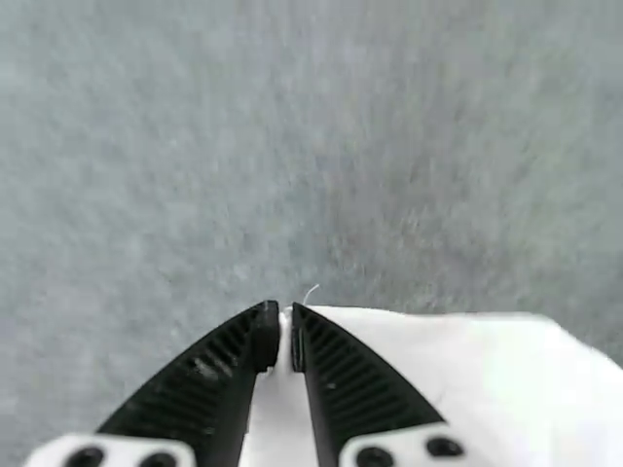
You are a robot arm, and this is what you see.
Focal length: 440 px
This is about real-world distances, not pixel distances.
Prompt: Measure how far pixel (590,106) and pixel (604,127) are from each other. Tell me briefly.
Response: roughly 0.016 meters

Prompt: quick q: pixel (590,106) farther from cam than pixel (328,276)?
Response: Yes.

Prompt: If I'm looking through this camera, how far away is pixel (71,18)? Tell me briefly.
Response: Roughly 0.218 meters.

Prompt: Depth estimate for pixel (365,191), please. Answer in a sentence.
Response: It's 0.237 meters away.

Prompt: For this image, determine the depth of pixel (122,249). Answer in a sentence.
Response: Pixel (122,249) sits about 0.213 meters away.

Prompt: So how far away from us is pixel (604,127) in this picture? Answer in a sentence.
Response: It's roughly 0.266 meters from the lens.

Prompt: Distance of pixel (464,249) from the lens? Tell me briefly.
Response: About 0.244 meters.

